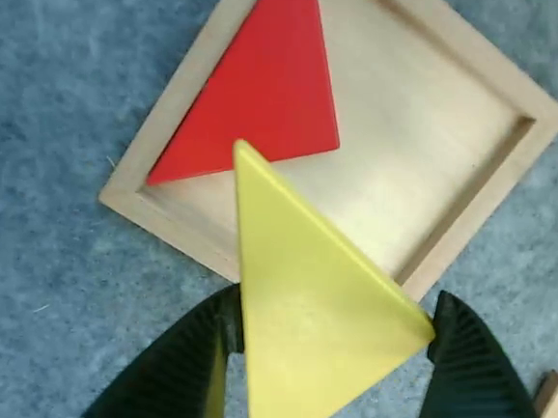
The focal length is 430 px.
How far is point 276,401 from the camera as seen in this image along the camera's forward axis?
12.2 centimetres

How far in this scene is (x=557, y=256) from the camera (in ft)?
0.572

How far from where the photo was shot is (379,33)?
0.149 meters

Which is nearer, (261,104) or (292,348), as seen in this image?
(292,348)

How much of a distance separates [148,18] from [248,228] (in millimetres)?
88

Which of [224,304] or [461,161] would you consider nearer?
[224,304]

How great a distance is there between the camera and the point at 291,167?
15.9cm

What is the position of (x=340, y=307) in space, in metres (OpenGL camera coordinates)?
(0.015, -0.025, -0.109)

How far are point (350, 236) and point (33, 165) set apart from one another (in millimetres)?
117

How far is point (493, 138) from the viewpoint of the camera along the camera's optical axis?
0.159 metres

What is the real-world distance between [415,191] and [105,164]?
11.4 centimetres

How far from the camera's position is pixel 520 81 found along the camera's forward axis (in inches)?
5.85

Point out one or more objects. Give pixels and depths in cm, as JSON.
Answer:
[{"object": "tray floor", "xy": [440, 93], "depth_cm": 15.5}, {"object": "big yellow triangle", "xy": [305, 323], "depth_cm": 11.2}, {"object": "red triangle", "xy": [262, 96], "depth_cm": 14.4}]

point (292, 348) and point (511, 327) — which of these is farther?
point (511, 327)

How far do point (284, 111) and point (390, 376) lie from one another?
12.1cm

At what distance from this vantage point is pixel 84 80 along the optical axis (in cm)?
15.2

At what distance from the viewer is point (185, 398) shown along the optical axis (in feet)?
0.275

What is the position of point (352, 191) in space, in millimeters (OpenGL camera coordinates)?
(27, 6, -161)
